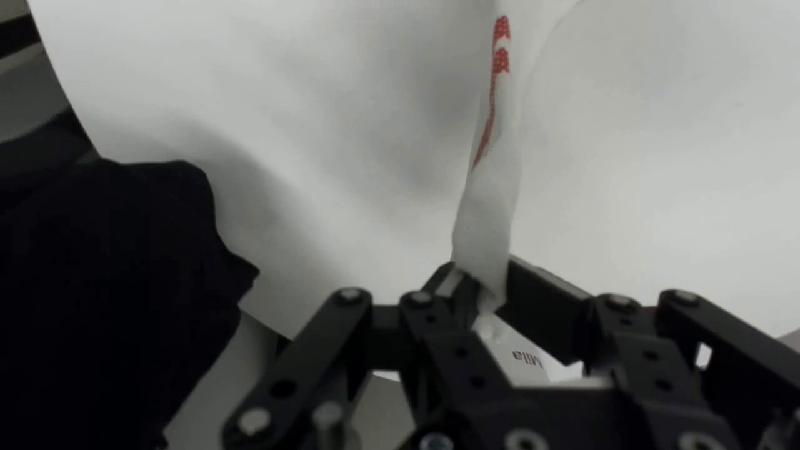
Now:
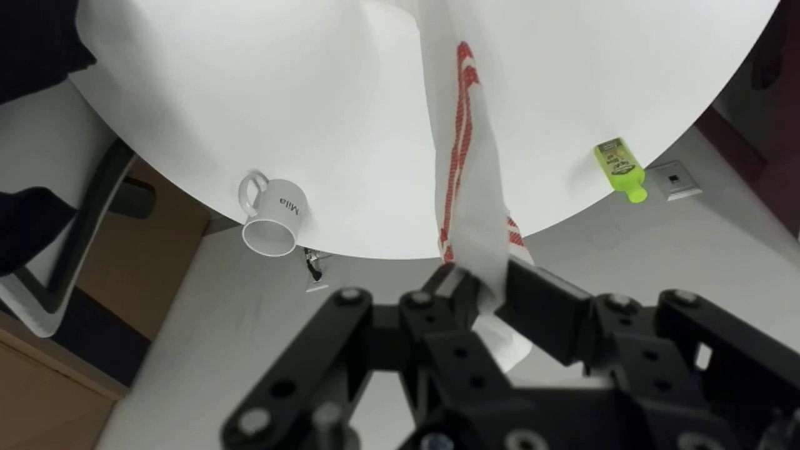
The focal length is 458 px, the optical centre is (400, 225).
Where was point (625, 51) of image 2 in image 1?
out of view
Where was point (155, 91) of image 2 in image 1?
[324, 270]
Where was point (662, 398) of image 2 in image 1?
on the gripper
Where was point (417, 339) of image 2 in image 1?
on the gripper
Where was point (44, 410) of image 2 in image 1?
out of view
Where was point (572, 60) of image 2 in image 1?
out of view
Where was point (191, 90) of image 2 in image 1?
[368, 253]
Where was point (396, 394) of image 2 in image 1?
moved
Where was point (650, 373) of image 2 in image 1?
on the gripper
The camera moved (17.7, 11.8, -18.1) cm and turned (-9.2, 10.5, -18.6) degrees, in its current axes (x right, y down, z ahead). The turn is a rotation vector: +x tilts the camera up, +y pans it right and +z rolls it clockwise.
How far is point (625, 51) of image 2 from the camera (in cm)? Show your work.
Same point in image 1: out of view, so can't triangulate
Depth: about 58.0 cm
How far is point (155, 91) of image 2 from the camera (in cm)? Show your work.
Same point in image 1: (324, 270)
Lens distortion: small
Corrected for the turn = (324, 270) rotated by (9.2, -10.5, 18.6) degrees = (236, 156)
Disparity in x = 236 - 155 = 81 px
Pixels from centre = 236 - 400 = -164 px
Depth = (focal length * move right - pixels from centre * move ahead) / disparity = (458 * 17.7 - (-164) * (-18.1)) / 81 = (8106.6 - 2968.4) / 81 = 5138.2 / 81 = 63.4 cm
